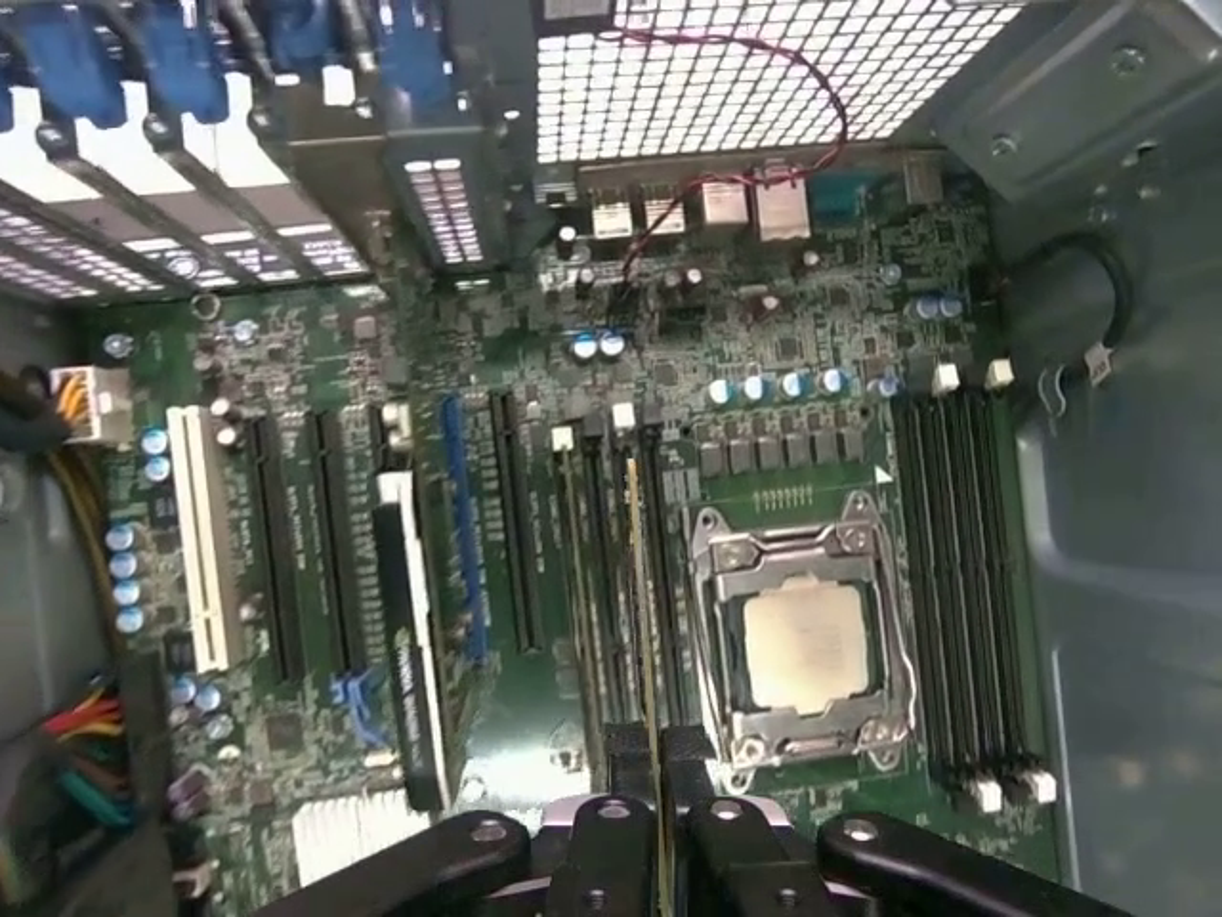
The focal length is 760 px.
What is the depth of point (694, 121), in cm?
20.9
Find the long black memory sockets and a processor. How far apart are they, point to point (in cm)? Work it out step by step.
Long black memory sockets: pixel (608, 577), depth ≈ 26.7 cm
Processor: pixel (806, 652), depth ≈ 26.7 cm
Gap across the image ≈ 7.5 cm
Depth gap = 26.7 − 26.7 = 0.0 cm
Straight-line distance = √(gap across the image² + depth gap²) = √(7.5² + 0.0²) = 7.5 cm
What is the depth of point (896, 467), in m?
0.278
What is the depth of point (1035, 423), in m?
0.275
